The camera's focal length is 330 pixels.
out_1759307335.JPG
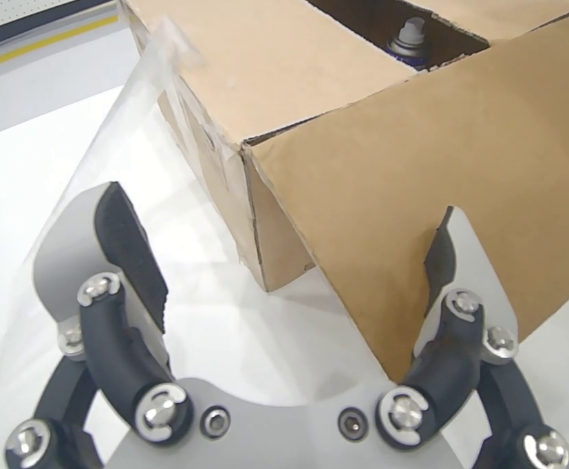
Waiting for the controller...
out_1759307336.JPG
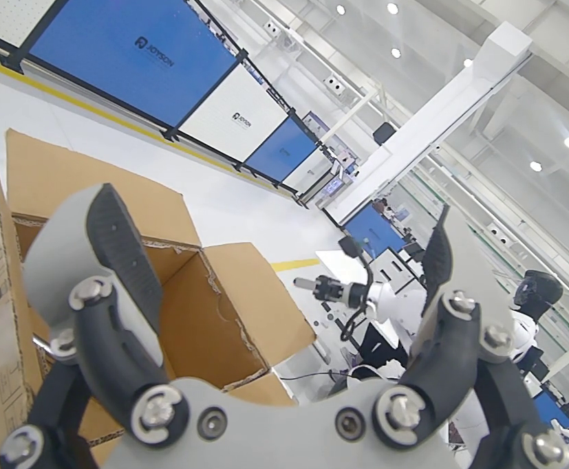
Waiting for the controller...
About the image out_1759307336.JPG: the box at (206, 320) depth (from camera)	562 mm.
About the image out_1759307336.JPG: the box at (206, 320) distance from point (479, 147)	10821 mm.
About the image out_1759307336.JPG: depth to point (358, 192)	8025 mm.
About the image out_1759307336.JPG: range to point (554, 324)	8653 mm.
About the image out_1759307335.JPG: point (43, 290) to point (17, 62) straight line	2212 mm.
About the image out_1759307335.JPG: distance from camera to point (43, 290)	80 mm.
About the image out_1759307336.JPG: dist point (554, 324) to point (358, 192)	6314 mm.
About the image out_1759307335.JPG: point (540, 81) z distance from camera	173 mm.
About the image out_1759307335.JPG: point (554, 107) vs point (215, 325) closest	Point (554, 107).
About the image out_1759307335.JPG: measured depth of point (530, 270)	133 mm.
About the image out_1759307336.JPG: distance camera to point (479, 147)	9287 mm.
